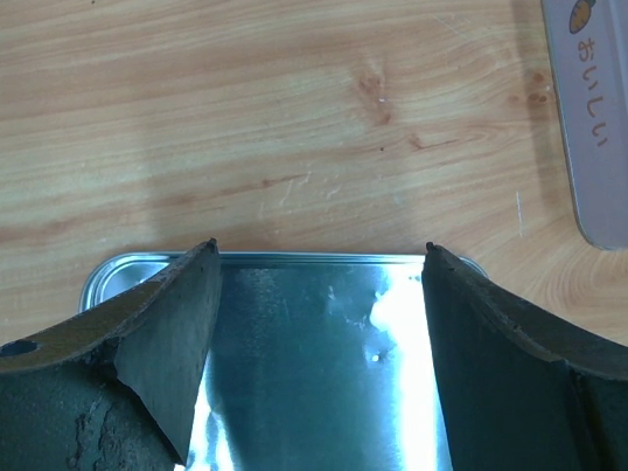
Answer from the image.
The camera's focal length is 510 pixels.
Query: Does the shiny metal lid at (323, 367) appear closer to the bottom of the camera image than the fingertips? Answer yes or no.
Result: yes
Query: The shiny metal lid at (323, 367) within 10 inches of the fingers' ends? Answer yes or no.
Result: yes
